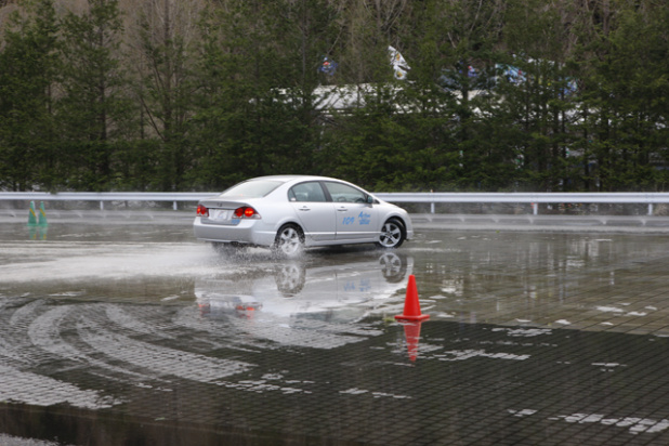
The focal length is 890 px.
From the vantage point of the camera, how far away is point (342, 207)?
55.8 ft

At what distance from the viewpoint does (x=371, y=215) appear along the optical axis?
1748cm

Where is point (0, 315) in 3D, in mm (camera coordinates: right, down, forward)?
(-3677, 1019, 9852)

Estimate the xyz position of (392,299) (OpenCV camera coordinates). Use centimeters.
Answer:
(71, 93, 1096)

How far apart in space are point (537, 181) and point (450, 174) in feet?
10.3

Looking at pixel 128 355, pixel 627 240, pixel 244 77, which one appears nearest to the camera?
pixel 128 355

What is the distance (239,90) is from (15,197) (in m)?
10.3

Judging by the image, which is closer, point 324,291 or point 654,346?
point 654,346

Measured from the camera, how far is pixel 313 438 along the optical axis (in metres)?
5.28

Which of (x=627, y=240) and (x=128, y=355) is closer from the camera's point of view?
(x=128, y=355)

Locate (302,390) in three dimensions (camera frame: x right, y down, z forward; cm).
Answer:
(-23, 120, 643)

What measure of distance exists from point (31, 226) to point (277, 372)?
19994mm

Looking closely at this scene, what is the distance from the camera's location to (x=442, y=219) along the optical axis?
1118 inches

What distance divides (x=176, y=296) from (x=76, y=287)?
169 cm

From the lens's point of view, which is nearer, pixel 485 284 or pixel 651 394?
pixel 651 394

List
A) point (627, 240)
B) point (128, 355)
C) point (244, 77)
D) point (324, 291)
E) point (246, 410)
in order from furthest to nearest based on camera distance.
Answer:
point (244, 77) > point (627, 240) > point (324, 291) > point (128, 355) > point (246, 410)

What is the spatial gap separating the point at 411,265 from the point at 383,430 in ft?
30.9

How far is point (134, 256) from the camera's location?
1653cm

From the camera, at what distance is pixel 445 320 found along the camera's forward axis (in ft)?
30.7

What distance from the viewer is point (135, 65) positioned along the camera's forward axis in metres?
48.6

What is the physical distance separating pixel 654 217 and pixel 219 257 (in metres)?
15.2

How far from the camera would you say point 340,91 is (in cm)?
3631

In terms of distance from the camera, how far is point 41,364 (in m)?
7.33
